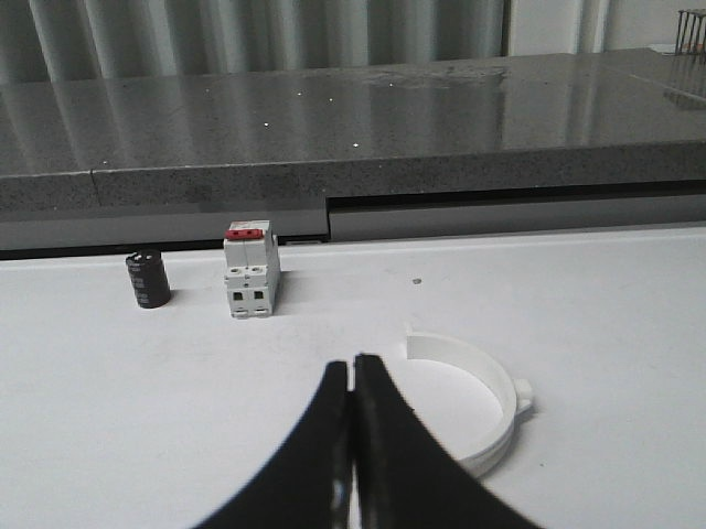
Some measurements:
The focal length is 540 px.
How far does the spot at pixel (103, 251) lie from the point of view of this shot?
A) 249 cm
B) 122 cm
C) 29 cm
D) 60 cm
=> D
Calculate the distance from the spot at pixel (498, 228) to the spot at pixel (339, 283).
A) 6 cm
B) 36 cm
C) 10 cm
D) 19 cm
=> D
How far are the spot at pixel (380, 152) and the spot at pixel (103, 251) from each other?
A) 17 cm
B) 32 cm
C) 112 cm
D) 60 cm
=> B
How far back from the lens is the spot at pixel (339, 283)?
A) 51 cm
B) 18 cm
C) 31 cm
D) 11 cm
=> A
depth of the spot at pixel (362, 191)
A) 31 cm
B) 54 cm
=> B
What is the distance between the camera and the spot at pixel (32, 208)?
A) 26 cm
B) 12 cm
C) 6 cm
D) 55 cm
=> D
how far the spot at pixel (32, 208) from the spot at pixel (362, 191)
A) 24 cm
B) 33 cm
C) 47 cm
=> B
